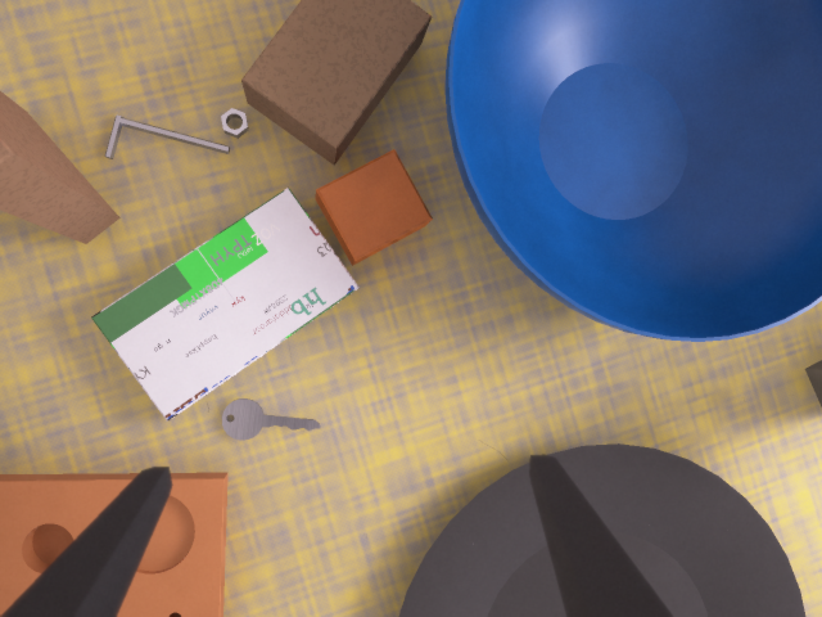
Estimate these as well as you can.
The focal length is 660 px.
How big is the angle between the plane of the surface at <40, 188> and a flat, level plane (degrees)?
~90°

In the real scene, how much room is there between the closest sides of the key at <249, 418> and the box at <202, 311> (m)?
~0.011 m

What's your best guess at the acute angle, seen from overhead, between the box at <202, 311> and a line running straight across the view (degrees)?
~35°

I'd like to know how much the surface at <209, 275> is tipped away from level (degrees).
~0°

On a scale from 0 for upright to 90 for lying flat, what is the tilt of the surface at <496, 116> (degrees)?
~55°

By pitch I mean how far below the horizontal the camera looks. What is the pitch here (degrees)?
~81°

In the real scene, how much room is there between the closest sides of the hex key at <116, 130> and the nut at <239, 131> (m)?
~0.006 m

